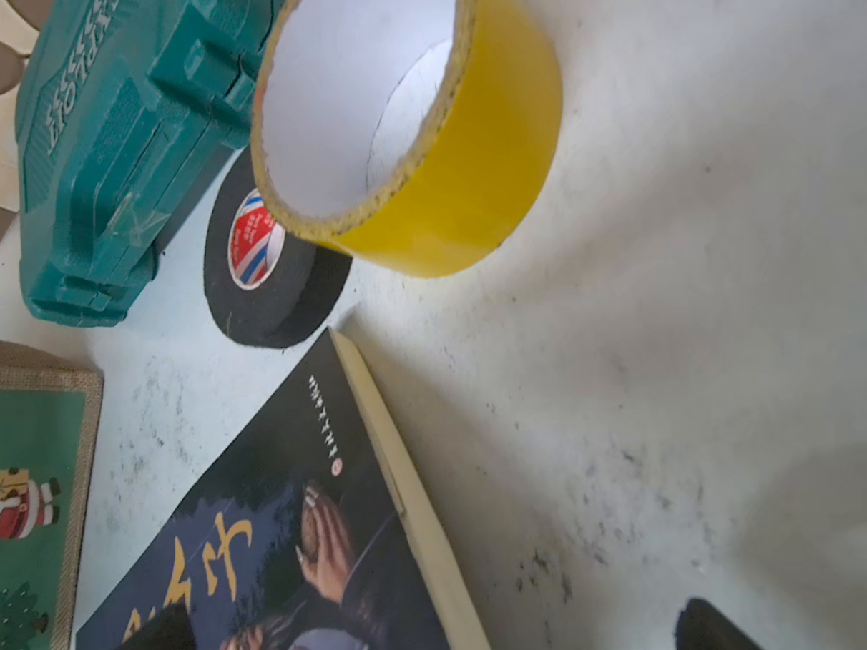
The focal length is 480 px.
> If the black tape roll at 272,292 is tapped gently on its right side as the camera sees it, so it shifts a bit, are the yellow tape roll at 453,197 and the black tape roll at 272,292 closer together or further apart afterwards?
further apart
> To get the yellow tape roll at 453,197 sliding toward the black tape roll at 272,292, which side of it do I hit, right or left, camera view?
right
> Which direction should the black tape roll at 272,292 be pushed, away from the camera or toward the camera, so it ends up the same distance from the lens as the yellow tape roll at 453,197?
toward the camera
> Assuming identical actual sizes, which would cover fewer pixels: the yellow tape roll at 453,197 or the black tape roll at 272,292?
the black tape roll
